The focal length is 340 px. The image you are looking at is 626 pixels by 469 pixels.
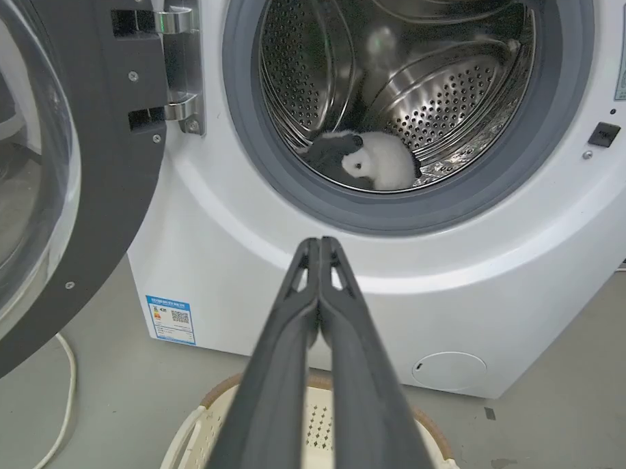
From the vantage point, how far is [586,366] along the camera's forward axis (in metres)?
0.66

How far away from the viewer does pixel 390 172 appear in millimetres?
556

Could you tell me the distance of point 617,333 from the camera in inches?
28.95

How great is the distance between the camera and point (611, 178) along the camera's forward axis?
31.6 centimetres

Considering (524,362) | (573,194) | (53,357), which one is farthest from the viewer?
(53,357)

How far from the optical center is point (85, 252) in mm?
303

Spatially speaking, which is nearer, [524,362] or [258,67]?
[258,67]

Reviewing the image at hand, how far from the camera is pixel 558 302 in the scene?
40.4 cm

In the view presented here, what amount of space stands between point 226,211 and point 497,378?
1.614 feet

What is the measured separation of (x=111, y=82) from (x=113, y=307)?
1.763 ft

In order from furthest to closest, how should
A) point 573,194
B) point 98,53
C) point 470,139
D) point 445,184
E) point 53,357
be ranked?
point 470,139
point 53,357
point 445,184
point 573,194
point 98,53

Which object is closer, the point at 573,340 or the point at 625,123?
the point at 625,123

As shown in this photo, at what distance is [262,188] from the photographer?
0.40 metres

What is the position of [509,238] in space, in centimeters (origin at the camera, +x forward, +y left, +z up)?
(38.2, -23.3, -0.5)

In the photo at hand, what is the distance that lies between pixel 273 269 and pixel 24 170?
271mm

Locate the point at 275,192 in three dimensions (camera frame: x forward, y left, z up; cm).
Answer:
(39.8, 4.6, 5.0)

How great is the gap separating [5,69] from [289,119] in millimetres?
562

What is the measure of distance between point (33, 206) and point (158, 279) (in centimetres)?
24.9

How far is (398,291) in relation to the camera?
1.424 ft

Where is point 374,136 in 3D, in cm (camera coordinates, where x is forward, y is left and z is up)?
(57.6, -10.7, 17.3)

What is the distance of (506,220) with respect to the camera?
0.37 metres

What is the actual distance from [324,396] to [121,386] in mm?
344

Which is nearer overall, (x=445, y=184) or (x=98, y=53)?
(x=98, y=53)
